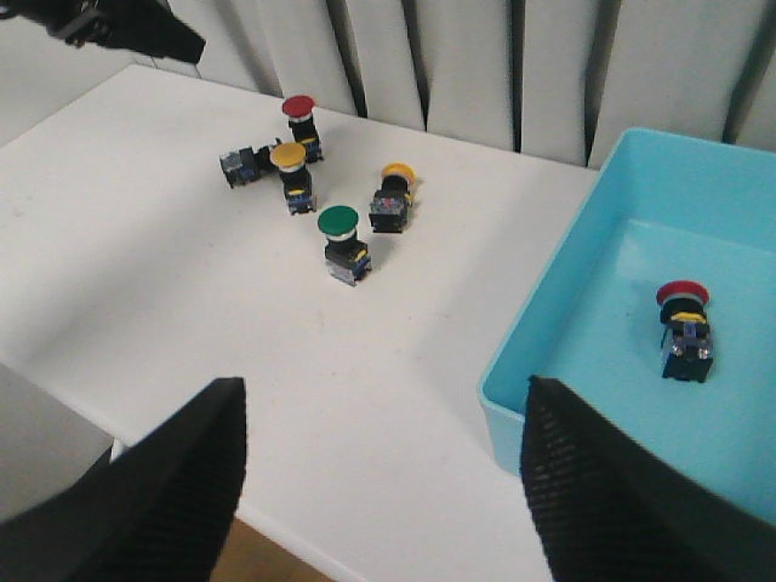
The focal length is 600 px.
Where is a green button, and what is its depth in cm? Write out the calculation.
Position in the image: (337, 221)
Opposite edges: (317, 223), (358, 218)
Span in the image = √((358 - 317)² + (223 - 218)²) = 41 px
Physical span ≈ 3.8 cm
Depth = focal length × physical span / span in the image = 600 × 3.8 / 41 = 55.6 cm
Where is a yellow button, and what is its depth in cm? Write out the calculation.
Position in the image: (289, 154)
Opposite edges: (270, 154), (304, 154)
Span in the image = 304 - 270 = 34 px
Physical span ≈ 3.6 cm
Depth = focal length × physical span / span in the image = 600 × 3.6 / 34 = 63.5 cm
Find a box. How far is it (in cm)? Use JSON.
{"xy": [677, 206], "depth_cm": 55.3}
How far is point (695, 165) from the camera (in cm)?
52.0
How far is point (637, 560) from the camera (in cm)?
7.1
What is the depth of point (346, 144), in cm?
75.3
